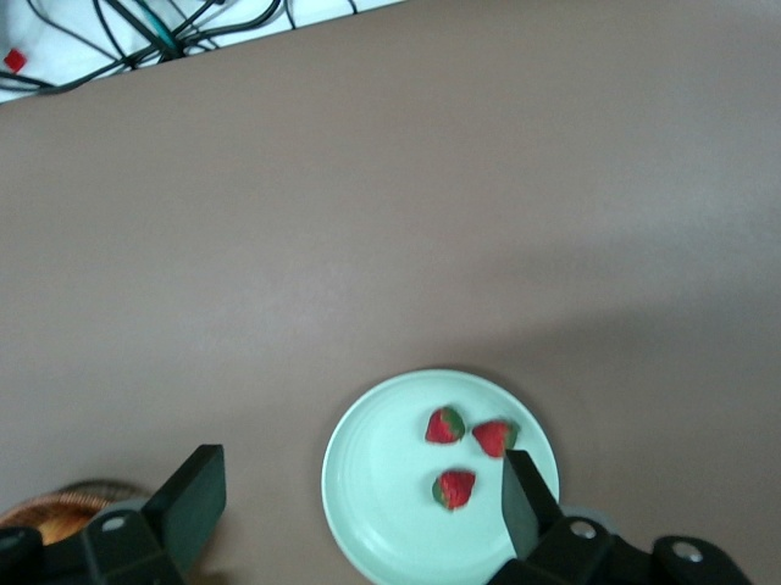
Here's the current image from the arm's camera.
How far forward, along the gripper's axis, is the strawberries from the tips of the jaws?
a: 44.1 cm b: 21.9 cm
b
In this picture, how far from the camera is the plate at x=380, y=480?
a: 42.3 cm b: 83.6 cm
a
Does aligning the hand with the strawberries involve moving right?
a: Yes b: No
a
